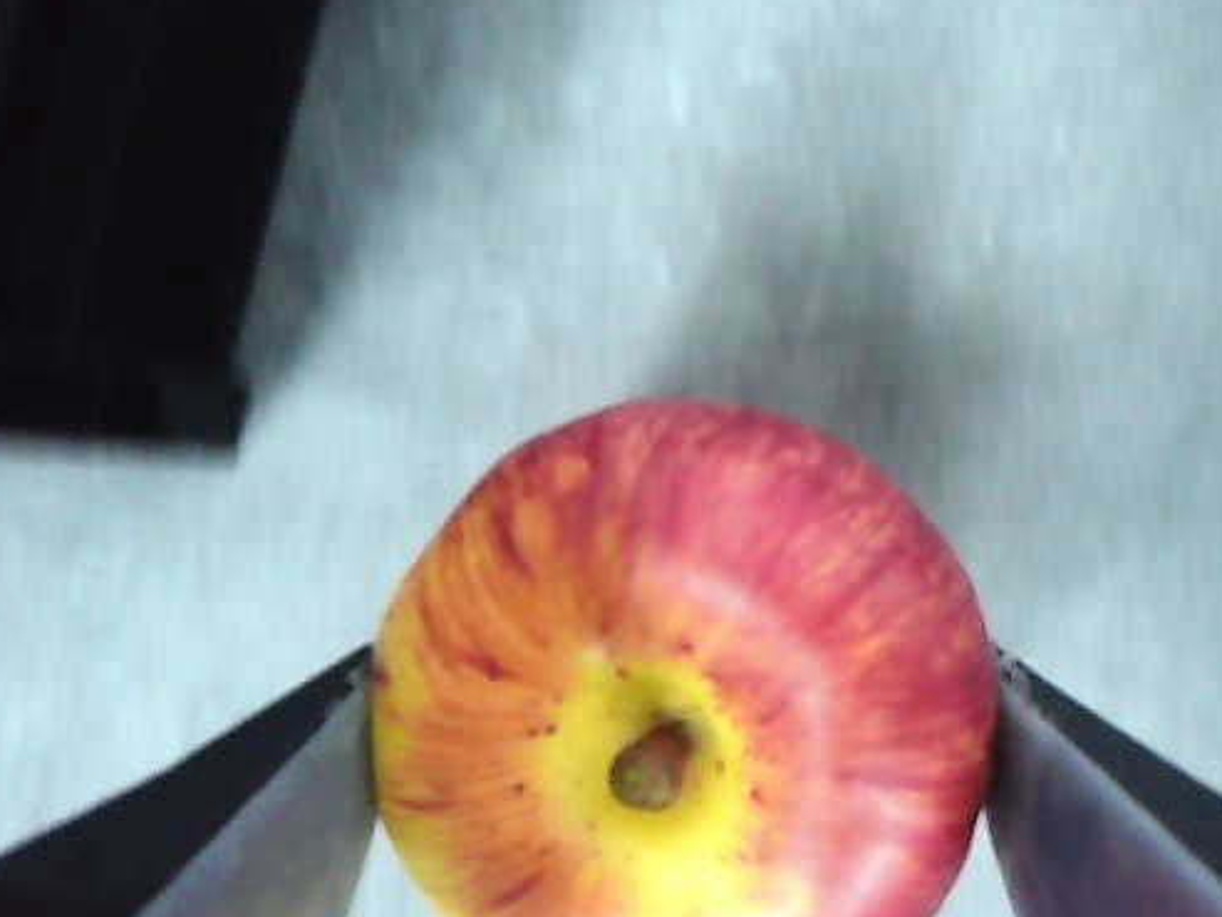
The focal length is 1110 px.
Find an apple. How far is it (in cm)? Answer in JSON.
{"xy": [685, 662], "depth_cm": 10.5}
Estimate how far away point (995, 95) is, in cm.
17.0
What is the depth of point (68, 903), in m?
0.070
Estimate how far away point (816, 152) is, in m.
0.173
